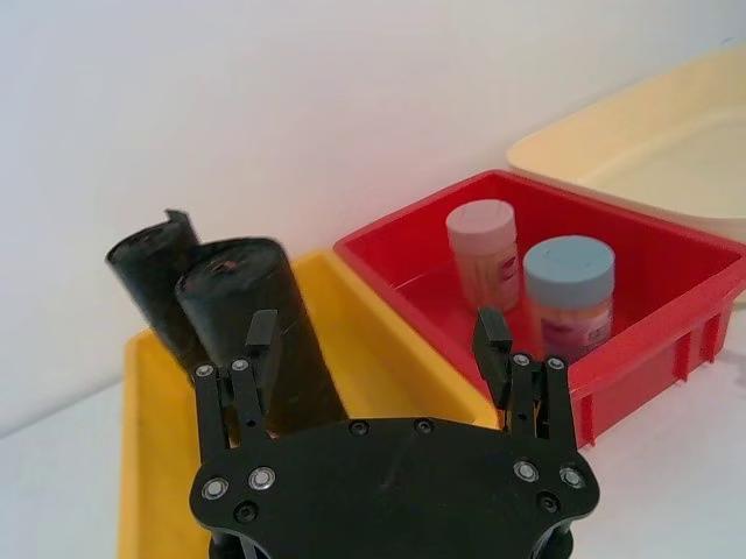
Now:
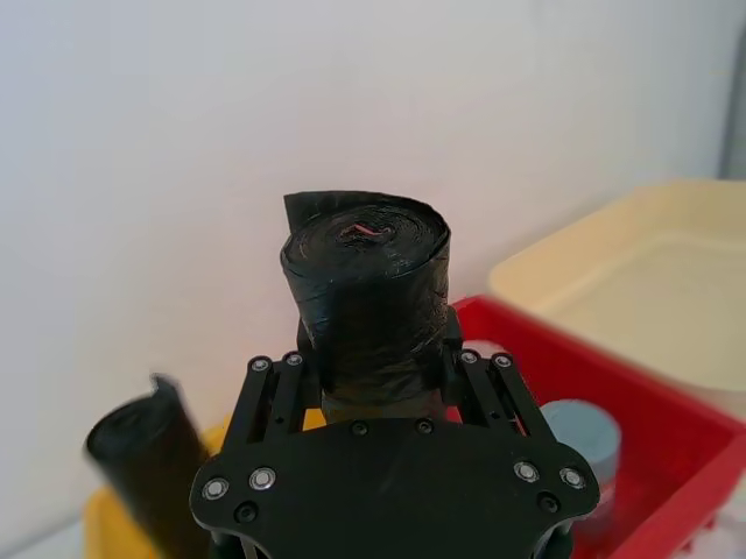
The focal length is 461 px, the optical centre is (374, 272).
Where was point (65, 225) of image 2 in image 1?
[58, 137]
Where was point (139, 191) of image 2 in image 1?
[122, 102]
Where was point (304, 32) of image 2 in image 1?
out of view
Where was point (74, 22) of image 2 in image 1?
out of view
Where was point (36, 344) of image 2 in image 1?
[48, 250]
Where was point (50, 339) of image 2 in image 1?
[59, 246]
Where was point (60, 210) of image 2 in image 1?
[51, 122]
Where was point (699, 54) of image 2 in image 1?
out of view
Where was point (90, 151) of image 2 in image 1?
[71, 64]
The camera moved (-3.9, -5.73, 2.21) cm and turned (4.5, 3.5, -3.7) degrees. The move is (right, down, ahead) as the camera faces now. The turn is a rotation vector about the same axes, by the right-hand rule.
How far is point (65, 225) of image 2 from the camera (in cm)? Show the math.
Same point in image 1: (58, 137)
Lens distortion: small
Without the rotation = (58, 137) rotated by (-4.5, -3.5, 3.7) degrees = (31, 149)
Parallax in y = 149 - 225 = -76 px
Pixels from centre = 149 - 272 = -123 px
Depth = (focal length · move down - pixels from centre · move ahead) / parallax = (461 · (-5.73) - (-123) · 2.21) / (-76) = (-2641.53 - (-271.83)) / (-76) = -2369.7 / (-76) = 31.2 cm
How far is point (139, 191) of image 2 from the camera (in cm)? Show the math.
Same point in image 1: (122, 102)
Lens distortion: small
Without the rotation = (122, 102) rotated by (-4.5, -3.5, 3.7) degrees = (102, 120)
Parallax in y = 120 - 191 = -71 px
Pixels from centre = 120 - 272 = -152 px
Depth = (focal length · move down - pixels from centre · move ahead) / parallax = (461 · (-5.73) - (-152) · 2.21) / (-71) = (-2641.53 - (-335.92)) / (-71) = -2305.61 / (-71) = 32.5 cm
